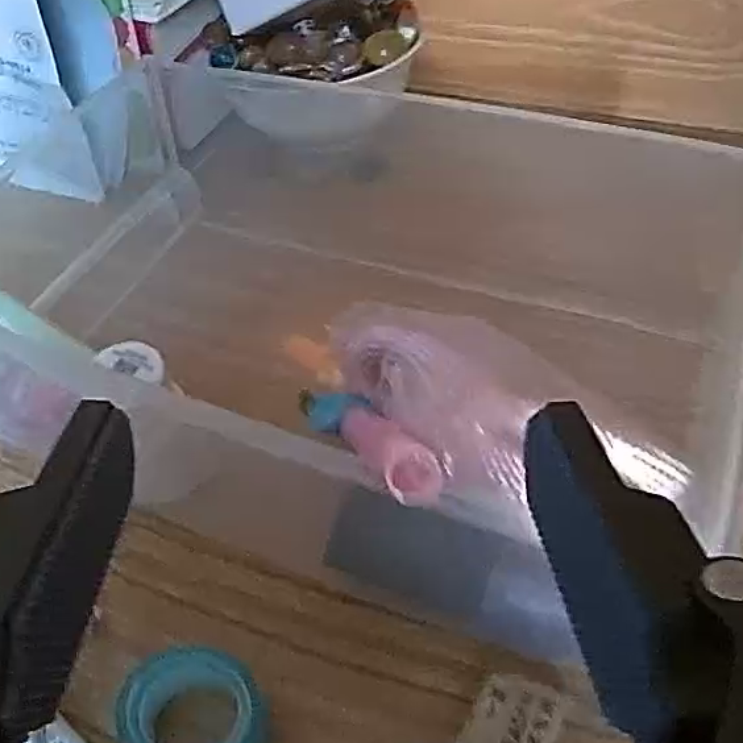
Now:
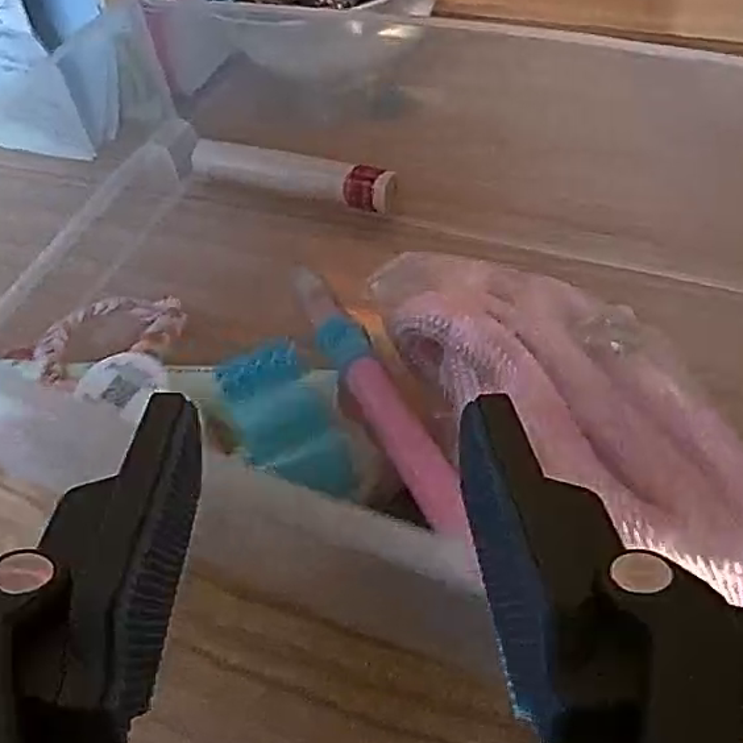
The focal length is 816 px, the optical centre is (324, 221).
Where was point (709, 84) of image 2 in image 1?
[634, 156]
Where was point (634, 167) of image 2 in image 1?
[570, 225]
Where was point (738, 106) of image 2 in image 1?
[657, 174]
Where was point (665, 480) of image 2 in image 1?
hidden
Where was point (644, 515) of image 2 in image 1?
hidden
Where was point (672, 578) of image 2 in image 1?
on the gripper
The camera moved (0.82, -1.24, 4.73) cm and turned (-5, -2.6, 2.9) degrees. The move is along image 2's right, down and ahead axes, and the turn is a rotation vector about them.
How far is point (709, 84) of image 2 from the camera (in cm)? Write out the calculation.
Same point in image 1: (634, 156)
Lens distortion: too large to triangulate
Depth by eye ≈ 20.7 cm
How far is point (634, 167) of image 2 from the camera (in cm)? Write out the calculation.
Same point in image 1: (570, 225)
Lens distortion: too large to triangulate
Depth by eye ≈ 23.7 cm
